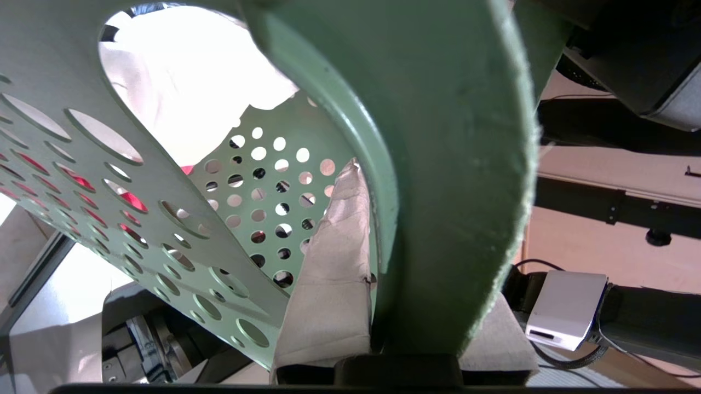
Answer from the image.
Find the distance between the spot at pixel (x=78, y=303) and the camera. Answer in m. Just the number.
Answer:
0.426
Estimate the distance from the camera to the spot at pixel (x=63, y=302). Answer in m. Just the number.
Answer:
0.421
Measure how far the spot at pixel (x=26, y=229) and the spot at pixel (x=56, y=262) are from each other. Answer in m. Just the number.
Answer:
0.268
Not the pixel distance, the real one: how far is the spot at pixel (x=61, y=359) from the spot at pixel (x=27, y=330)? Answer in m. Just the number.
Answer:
0.055
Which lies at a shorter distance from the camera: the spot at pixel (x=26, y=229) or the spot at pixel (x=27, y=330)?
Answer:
spot at pixel (x=27, y=330)
